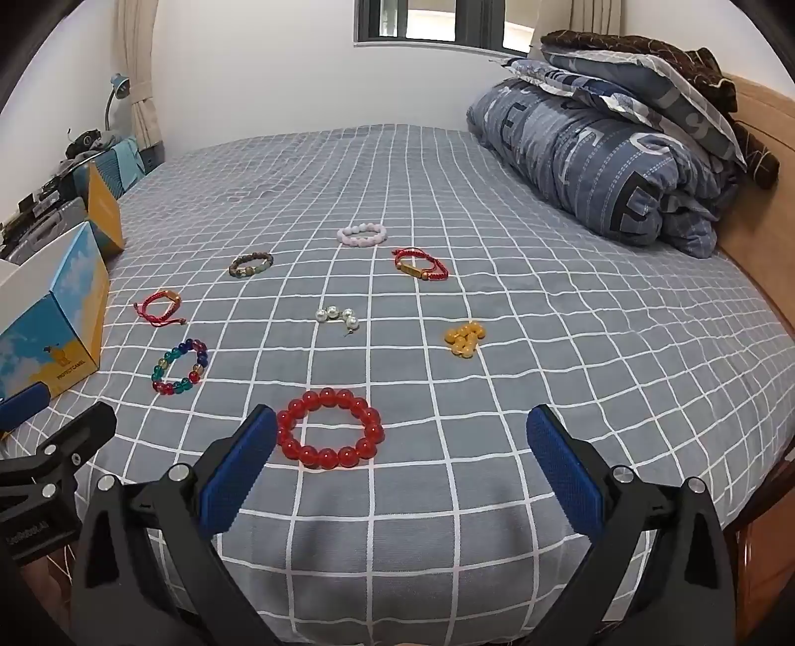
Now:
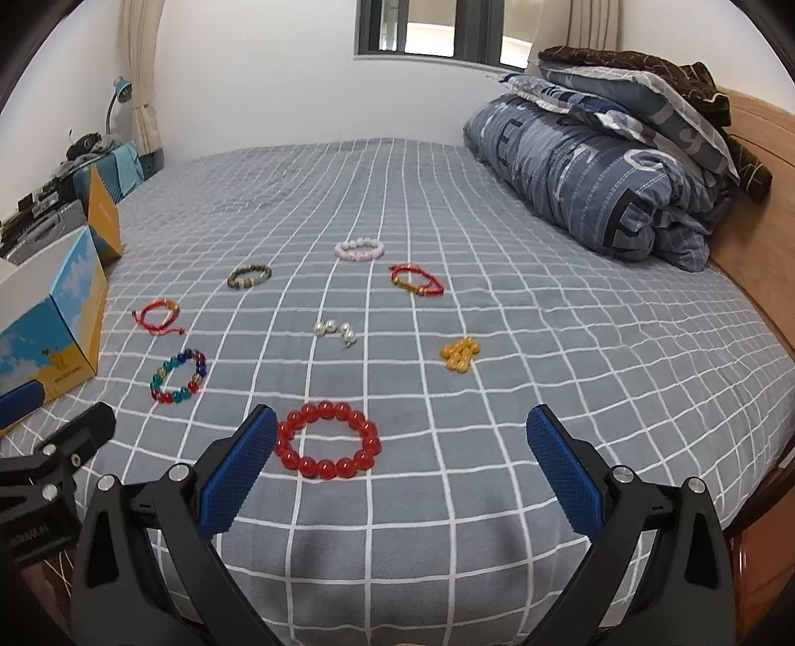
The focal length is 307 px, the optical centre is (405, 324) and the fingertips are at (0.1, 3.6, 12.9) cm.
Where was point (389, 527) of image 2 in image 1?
[391, 518]
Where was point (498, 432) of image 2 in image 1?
[504, 419]
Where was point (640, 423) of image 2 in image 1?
[648, 410]
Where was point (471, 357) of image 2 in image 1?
[476, 342]
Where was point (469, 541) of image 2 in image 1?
[474, 533]
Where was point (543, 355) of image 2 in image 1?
[550, 339]
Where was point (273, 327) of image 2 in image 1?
[274, 314]
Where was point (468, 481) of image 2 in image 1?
[473, 470]
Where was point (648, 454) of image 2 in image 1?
[657, 444]
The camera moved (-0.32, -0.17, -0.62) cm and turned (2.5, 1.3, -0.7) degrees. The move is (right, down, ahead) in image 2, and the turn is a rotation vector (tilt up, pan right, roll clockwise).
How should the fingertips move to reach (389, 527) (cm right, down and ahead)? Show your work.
In image 1: (391, 518)
Lens distortion: too large to triangulate
Depth by eye ≈ 15.2 cm
Right of the camera ≈ -1.0 cm
Down from the camera ≈ 12.0 cm
From the fingertips = (right, down, depth) − fingertips = (-1.0, 12.0, 15.2) − (0.1, 3.6, 12.9) = (-1.1, 8.4, 2.3) cm
Is that point where the fingertips would close? no
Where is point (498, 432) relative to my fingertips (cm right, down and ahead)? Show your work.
In image 1: (504, 419)
Lens distortion: small
Corrected for the turn = (504, 419) rotated by (-2.5, -1.3, 0.7) degrees = (496, 434)
Shift in x = 496 − 498 = -2 px, too small to triangulate
Depth by eye ≈ 21.3 cm
Right of the camera ≈ 7.0 cm
Down from the camera ≈ 8.1 cm
From the fingertips = (right, down, depth) − fingertips = (7.0, 8.1, 21.3) − (0.1, 3.6, 12.9) = (6.9, 4.5, 8.4) cm
Is that point where the fingertips would close? no
